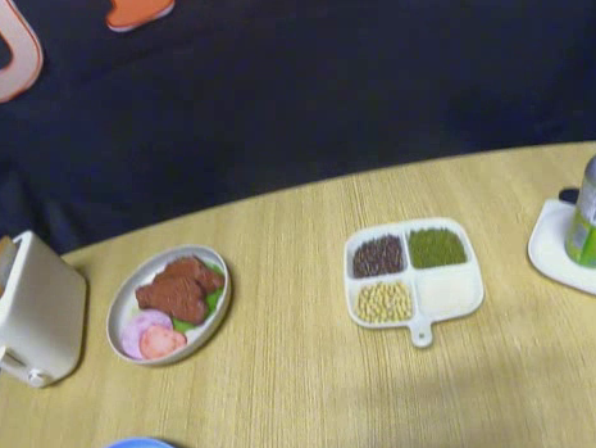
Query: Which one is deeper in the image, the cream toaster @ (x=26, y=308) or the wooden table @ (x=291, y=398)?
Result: The cream toaster
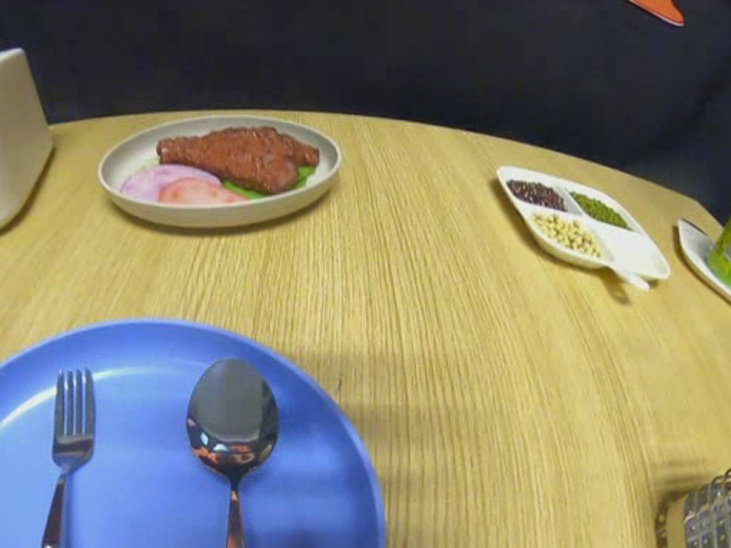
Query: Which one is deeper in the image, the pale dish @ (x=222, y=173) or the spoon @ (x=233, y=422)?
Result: The pale dish
